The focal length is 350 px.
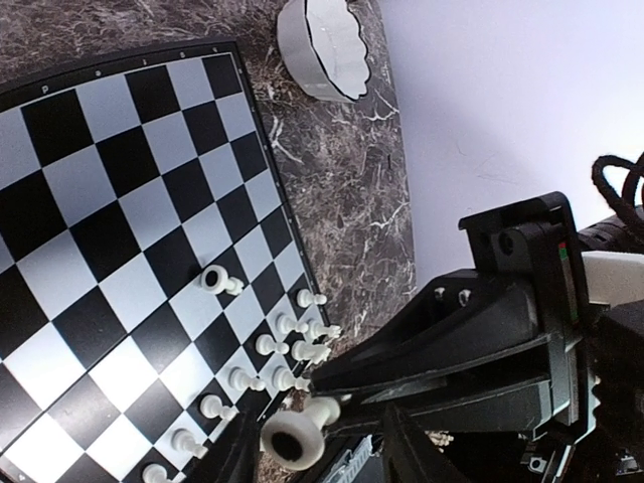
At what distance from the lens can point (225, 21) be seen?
9.48 inches

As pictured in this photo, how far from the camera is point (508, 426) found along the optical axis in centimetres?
9.6

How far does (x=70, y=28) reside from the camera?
0.136 metres

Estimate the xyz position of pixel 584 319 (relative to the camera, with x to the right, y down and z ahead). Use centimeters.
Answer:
(9.6, 2.7, 9.5)

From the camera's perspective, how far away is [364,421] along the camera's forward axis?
0.104 m

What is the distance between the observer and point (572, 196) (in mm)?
537

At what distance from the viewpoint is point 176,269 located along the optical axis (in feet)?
0.627

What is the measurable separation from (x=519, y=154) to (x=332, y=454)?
61.1 centimetres

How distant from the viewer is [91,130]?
144 millimetres

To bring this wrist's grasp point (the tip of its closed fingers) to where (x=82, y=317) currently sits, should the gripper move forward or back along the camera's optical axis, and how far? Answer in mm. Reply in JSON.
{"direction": "forward", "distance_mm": 47}

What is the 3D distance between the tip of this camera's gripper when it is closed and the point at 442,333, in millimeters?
46

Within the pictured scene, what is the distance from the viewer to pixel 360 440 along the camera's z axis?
0.443 meters

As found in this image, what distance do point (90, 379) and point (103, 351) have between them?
1.7 centimetres

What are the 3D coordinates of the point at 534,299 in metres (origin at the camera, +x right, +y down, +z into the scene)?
(0.071, 0.018, 0.094)

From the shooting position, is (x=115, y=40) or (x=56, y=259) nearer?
(x=56, y=259)

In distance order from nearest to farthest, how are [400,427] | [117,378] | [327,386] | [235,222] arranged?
1. [400,427]
2. [327,386]
3. [117,378]
4. [235,222]

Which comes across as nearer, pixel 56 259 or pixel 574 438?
pixel 574 438

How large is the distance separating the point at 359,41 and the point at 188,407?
41.0cm

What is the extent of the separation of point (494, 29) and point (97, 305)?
767mm

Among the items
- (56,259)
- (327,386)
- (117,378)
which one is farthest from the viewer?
(117,378)

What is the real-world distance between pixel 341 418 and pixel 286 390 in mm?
189

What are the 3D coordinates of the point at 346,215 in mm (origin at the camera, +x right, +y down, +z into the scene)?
(40, -32, 412)

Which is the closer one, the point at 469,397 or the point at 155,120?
the point at 469,397

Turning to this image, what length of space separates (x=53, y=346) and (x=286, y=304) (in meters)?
0.185

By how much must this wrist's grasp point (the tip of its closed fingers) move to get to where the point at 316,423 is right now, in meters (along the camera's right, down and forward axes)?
(-0.002, 0.002, 0.005)

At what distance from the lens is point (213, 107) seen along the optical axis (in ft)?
0.705

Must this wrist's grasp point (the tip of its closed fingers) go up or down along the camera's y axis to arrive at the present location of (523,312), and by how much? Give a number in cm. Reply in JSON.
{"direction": "up", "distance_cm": 3.2}
